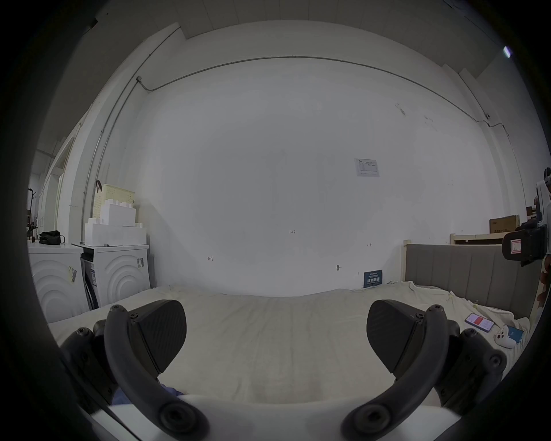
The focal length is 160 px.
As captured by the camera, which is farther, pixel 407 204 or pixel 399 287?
pixel 407 204

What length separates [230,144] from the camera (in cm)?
128.3

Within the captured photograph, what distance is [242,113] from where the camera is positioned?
1.311 meters

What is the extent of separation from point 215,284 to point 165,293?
0.408 metres

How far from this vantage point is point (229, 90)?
1364mm

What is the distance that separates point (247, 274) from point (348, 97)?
196.6 cm

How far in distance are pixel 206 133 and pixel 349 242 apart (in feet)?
5.185

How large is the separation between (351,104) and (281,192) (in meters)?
1.218

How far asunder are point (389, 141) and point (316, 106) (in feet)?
2.591

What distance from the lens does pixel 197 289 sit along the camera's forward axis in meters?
1.132

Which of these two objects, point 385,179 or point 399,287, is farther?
point 385,179

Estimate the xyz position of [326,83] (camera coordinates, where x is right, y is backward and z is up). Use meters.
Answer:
(0.559, -1.311, 1.517)

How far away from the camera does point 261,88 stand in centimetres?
134.0

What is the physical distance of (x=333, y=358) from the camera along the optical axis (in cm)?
39.4

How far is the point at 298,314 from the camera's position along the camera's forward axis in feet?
2.505

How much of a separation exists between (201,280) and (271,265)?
0.596 m

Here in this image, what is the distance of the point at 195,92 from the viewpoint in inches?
55.18

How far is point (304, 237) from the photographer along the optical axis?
117.5 cm

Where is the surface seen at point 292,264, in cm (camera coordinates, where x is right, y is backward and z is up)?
(12.1, -115.8, -31.7)

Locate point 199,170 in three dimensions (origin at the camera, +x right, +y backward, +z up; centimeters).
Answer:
(-66.6, -128.1, 44.6)
